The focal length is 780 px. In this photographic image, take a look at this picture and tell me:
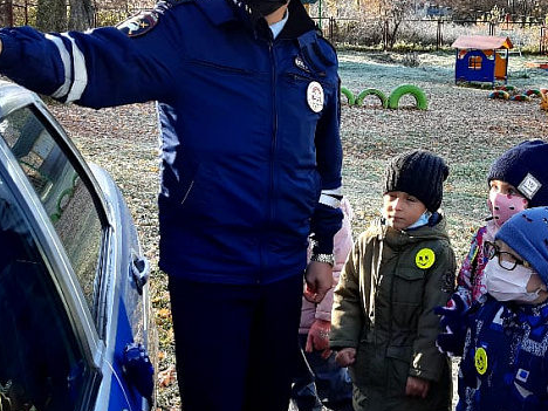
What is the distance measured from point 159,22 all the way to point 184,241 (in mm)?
698

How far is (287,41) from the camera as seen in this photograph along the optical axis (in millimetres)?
2661

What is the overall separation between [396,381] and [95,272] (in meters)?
1.21

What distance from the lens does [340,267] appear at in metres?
3.65

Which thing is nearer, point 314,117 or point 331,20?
point 314,117

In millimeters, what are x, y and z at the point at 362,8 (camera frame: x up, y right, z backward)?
(13084, 5845, -51131)

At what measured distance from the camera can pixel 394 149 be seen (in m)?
11.5

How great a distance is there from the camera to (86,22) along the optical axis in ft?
74.2

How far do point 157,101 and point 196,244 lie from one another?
18.5 inches

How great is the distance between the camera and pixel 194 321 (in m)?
2.63

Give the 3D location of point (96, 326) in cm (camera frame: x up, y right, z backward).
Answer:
(-32, -47, -218)

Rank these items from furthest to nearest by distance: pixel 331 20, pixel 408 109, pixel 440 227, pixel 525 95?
1. pixel 331 20
2. pixel 525 95
3. pixel 408 109
4. pixel 440 227

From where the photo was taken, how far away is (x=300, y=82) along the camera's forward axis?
2.67 m

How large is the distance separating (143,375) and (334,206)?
3.75 ft

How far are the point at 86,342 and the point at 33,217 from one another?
1.08ft

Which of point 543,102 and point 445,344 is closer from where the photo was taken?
point 445,344

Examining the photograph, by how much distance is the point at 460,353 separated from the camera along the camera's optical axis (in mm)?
2714

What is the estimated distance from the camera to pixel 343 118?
571 inches

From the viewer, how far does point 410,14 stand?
48147 mm

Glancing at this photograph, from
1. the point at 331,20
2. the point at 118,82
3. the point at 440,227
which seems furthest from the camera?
the point at 331,20

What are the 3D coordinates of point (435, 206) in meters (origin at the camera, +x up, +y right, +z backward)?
(-0.01, 0.65, -3.12)

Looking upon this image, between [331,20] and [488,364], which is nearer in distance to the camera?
[488,364]

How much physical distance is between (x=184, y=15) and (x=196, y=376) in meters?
1.18
